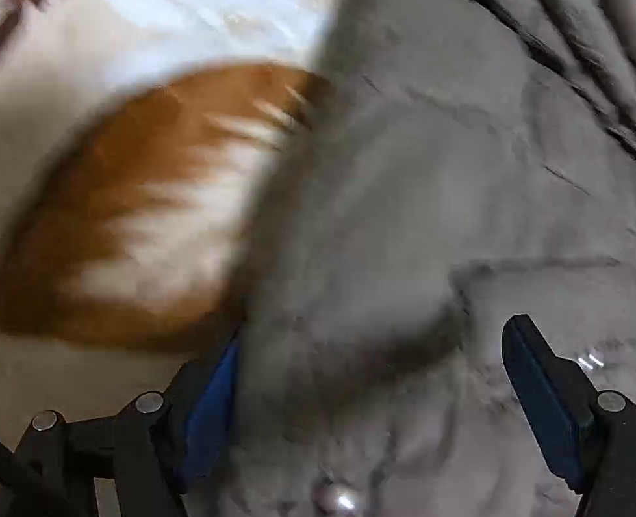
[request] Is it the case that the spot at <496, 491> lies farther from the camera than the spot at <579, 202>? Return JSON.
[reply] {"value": false}
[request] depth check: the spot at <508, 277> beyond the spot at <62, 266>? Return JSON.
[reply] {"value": true}
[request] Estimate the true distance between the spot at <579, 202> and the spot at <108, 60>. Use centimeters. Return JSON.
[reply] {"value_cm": 22.0}
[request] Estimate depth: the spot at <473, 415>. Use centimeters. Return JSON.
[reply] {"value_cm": 11.8}
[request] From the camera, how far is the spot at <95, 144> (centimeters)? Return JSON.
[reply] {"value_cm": 10.7}
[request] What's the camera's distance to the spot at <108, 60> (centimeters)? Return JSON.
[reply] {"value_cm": 11.3}
